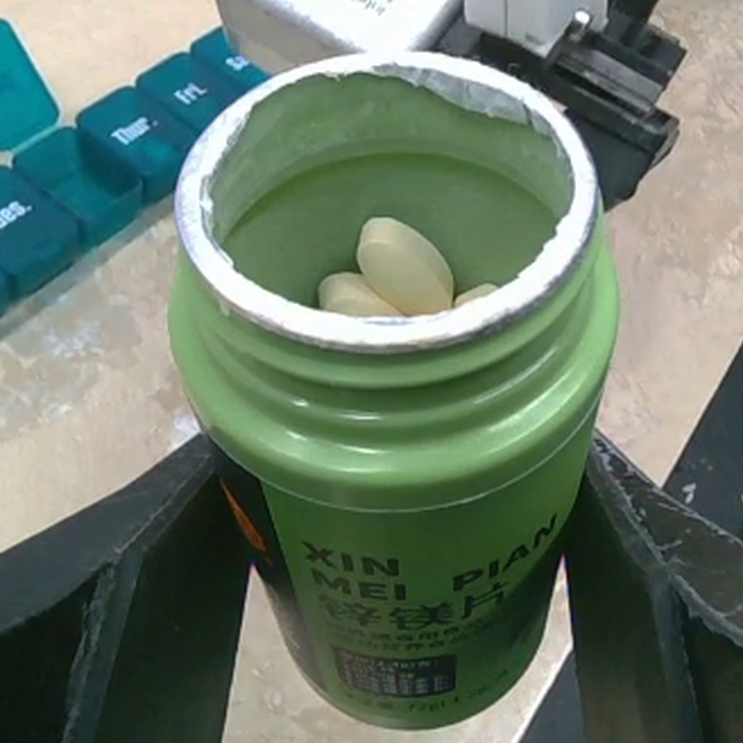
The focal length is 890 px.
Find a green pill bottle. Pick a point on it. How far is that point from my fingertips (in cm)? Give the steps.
Where the fingertips would meet: at (409, 443), depth: about 14.8 cm
Green pill bottle: at (406, 449), depth: about 8.4 cm
Ahead = object depth - fingertip depth = 8.4 - 14.8 = -6.4 cm
Right of the fingertips: about 0.3 cm
Down from the fingertips: about -1.0 cm
Straight-line distance = sqrt(ahead^2 + right^2 + down^2) = sqrt((-6.4)^2 + 0.3^2 + (-1.0)^2) = 6.5 cm
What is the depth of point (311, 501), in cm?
8.8
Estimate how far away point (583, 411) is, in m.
0.09
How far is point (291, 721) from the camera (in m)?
0.25
